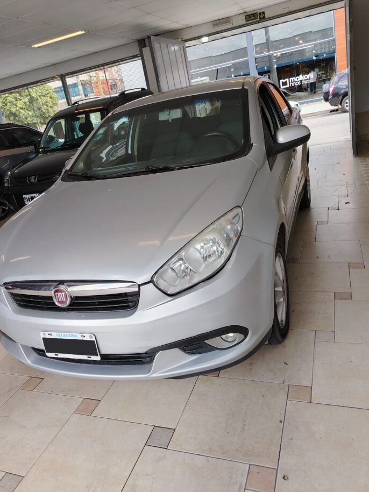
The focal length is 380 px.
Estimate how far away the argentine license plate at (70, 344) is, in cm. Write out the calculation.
Edges: (43, 345), (98, 347)
Real size ≈ 24.4 cm
Size in the image = sqrt((98 - 43)^2 + (347 - 345)^2) = 55 px
Distance from the camera = focal length * real size / size in the image = 380 * 24.4 / 55 = 168.6 cm
